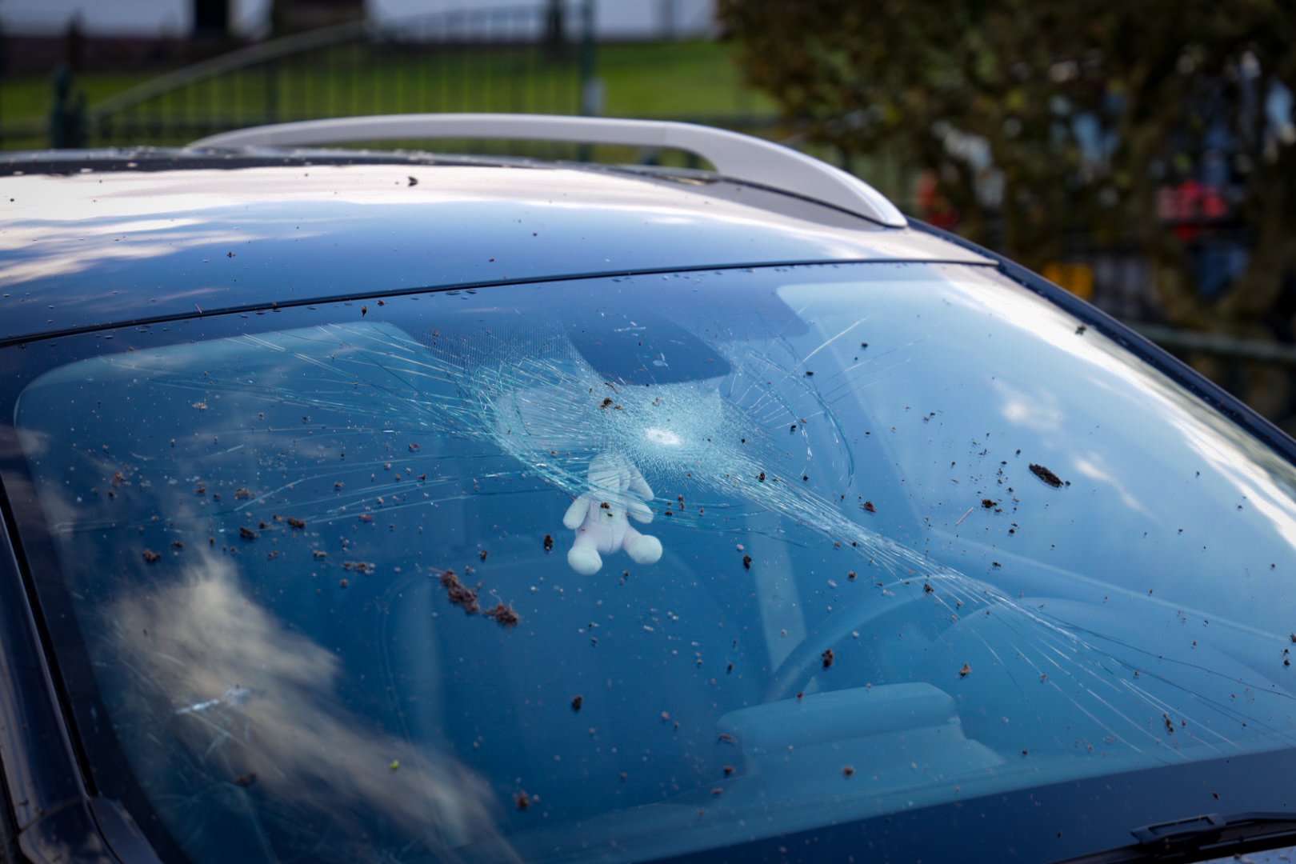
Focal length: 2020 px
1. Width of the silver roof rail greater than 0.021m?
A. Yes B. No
A. Yes
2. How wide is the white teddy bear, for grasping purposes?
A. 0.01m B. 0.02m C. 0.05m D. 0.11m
D. 0.11m
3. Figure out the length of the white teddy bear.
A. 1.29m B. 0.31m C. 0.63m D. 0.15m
D. 0.15m
